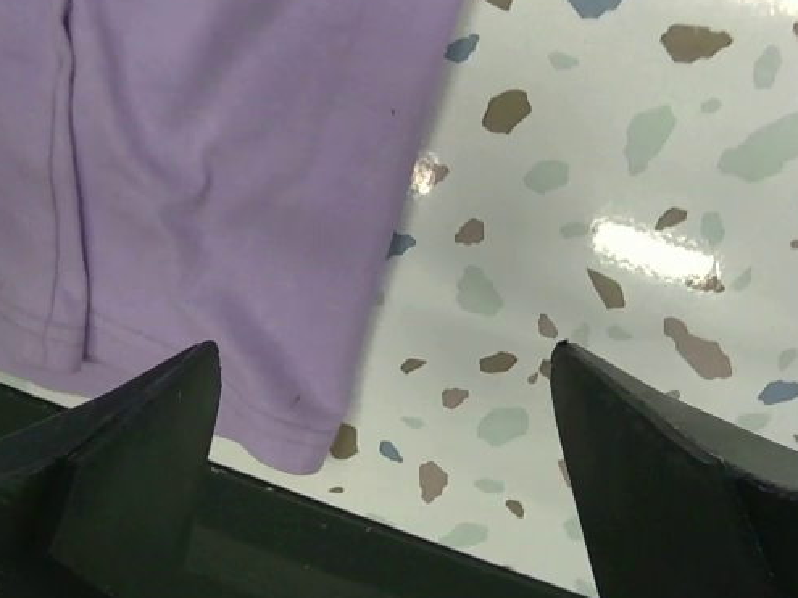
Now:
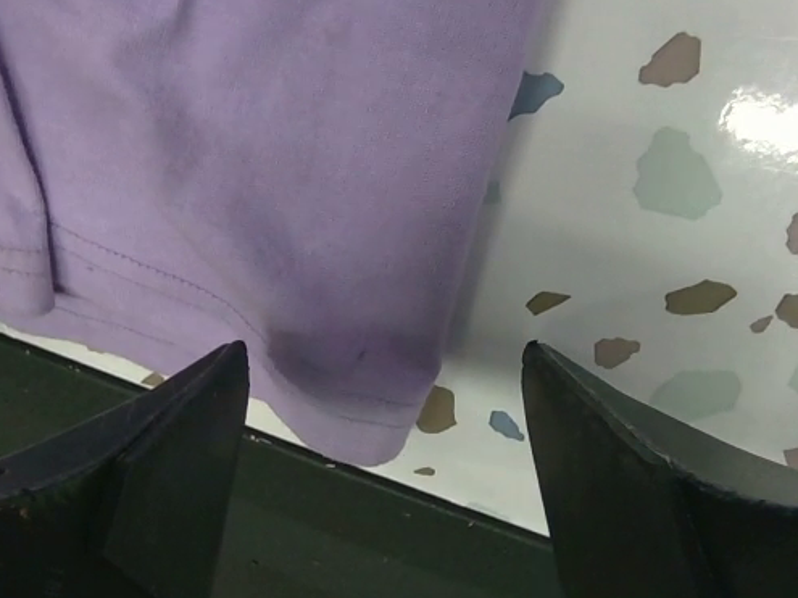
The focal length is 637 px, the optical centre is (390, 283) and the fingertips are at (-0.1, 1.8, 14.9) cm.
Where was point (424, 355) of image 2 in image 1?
[339, 396]
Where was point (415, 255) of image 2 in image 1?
[333, 335]
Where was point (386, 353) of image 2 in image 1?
[314, 395]
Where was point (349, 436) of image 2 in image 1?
[285, 452]
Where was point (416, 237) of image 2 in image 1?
[334, 324]
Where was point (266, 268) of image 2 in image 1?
[239, 341]
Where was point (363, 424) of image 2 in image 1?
[295, 444]
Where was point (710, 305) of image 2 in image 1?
[504, 367]
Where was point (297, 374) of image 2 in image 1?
[254, 414]
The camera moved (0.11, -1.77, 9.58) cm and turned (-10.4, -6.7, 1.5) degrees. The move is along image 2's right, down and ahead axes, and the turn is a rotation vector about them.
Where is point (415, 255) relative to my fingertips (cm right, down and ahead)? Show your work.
Match in image 1: (333, 335)
Lens distortion: small
Corrected for the turn = (333, 335) rotated by (10.4, 6.7, -1.5) degrees = (408, 219)
Disparity in y = 219 - 255 = -36 px
Pixels from centre = 219 - 283 = -64 px
Depth = (focal length * move down - pixels from centre * move ahead) / disparity = (637 * (-1.77) - (-64) * 9.58) / (-36) = (-1127.49 - (-613.12)) / (-36) = -514.37 / (-36) = 14.3 cm
Right of the camera = (x - centre x) * depth / focal length = (415 - 390) * 14.3 / 637 = 0.6 cm
Down from the camera = (y - centre y) * depth / focal length = (255 - 283) * 14.3 / 637 = -0.6 cm
Offset = (right, down, depth) - fingertips = (0.6, -0.6, 14.3) - (-0.1, 1.8, 14.9) = (0.7, -2.4, -0.6) cm
If I closed now, would that point be between the fingertips? no
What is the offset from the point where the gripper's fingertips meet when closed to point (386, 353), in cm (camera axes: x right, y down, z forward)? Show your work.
Match in image 1: (314, 395)
Lens distortion: small
Corrected for the turn = (314, 395) rotated by (10.4, 6.7, -1.5) degrees = (391, 279)
Disparity in y = 279 - 353 = -74 px
Pixels from centre = 279 - 283 = -4 px
Depth = (focal length * move down - pixels from centre * move ahead) / disparity = (637 * (-1.77) - (-4) * 9.58) / (-74) = (-1127.49 - (-38.32)) / (-74) = -1089.17 / (-74) = 14.7 cm
Right of the camera = (x - centre x) * depth / focal length = (386 - 390) * 14.7 / 637 = -0.1 cm
Down from the camera = (y - centre y) * depth / focal length = (353 - 283) * 14.7 / 637 = 1.6 cm
Offset = (right, down, depth) - fingertips = (-0.1, 1.6, 14.7) - (-0.1, 1.8, 14.9) = (0.0, -0.2, -0.2) cm
If I closed now, would that point be between the fingertips? yes
